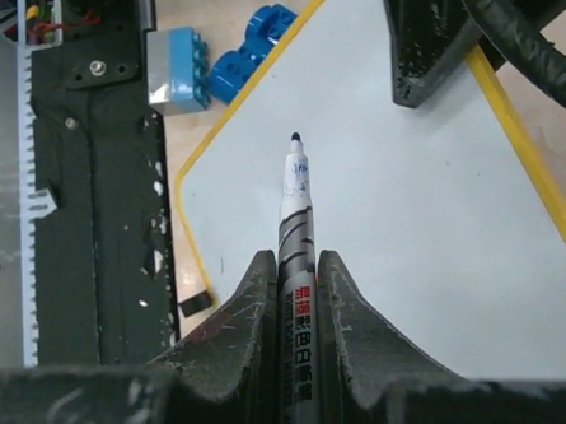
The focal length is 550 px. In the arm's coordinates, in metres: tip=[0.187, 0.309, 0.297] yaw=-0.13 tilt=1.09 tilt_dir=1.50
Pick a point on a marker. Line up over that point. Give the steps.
Marker: at (296, 215)
Where the gripper would land: (348, 293)
Error right in the image: about -0.002 m
Error up in the image: about 0.013 m
Image right, in the arm's axes = (cos(yaw), sin(yaw)) = (cos(-0.13), sin(-0.13)) = (0.992, -0.130)
Image up, in the arm's axes = (-sin(yaw), cos(yaw)) = (0.130, 0.992)
Move = error right * image right + error up * image up = -0.002 * (0.992, -0.130) + 0.013 * (0.130, 0.992) = (0.000, 0.013) m
Goal = tip + move = (0.187, 0.309) + (0.000, 0.013) = (0.187, 0.322) m
Length of the move = sqrt(0.000^2 + 0.013^2) = 0.013 m
Lined up before the move (within 0.02 m)? 0.013 < 0.02, so yes
